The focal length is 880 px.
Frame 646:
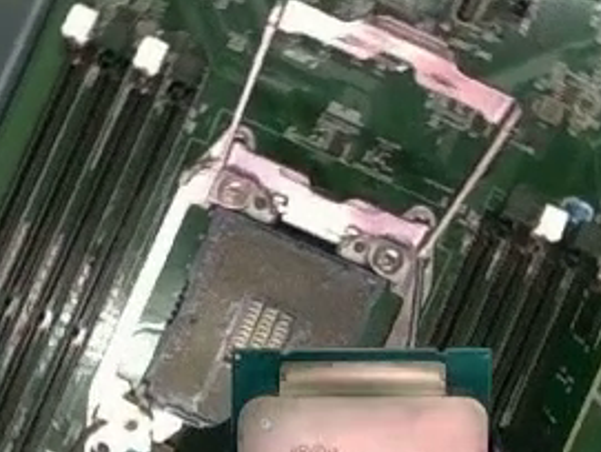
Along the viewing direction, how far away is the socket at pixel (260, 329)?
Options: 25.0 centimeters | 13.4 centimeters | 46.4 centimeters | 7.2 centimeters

25.0 centimeters

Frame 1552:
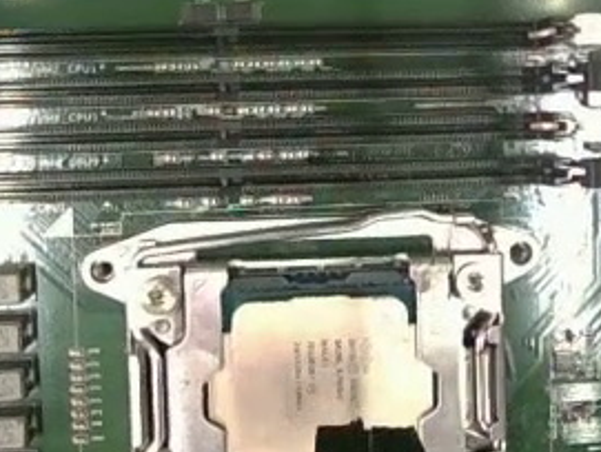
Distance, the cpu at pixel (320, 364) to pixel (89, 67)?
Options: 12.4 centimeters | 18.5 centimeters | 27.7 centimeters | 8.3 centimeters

8.3 centimeters

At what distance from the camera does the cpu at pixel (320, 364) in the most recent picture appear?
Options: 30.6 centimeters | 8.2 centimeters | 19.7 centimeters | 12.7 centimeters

19.7 centimeters

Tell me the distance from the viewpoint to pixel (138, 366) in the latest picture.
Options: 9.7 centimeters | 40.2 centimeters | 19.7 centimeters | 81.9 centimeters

19.7 centimeters

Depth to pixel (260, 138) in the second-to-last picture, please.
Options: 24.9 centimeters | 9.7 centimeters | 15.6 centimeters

24.9 centimeters

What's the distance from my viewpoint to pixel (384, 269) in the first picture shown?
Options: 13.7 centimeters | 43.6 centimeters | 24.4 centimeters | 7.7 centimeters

24.4 centimeters

